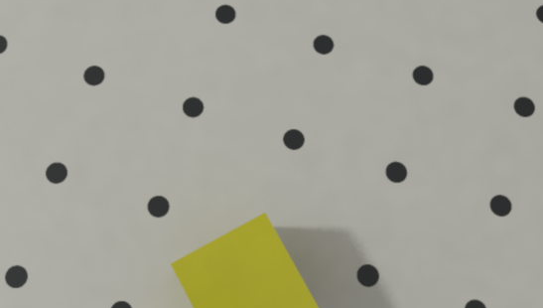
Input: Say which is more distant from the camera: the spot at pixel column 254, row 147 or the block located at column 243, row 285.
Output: The spot at pixel column 254, row 147 is further away.
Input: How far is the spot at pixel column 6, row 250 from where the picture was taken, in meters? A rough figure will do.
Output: The spot at pixel column 6, row 250 sits about 0.26 m away.
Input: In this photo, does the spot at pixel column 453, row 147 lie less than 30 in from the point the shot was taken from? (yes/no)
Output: yes
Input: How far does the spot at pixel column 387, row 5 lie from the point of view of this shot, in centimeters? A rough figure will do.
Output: Looks like 29 cm.
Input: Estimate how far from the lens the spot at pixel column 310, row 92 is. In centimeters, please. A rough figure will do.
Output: 28 cm or so.
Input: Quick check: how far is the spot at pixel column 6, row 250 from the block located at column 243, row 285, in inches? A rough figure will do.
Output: About 3 in.
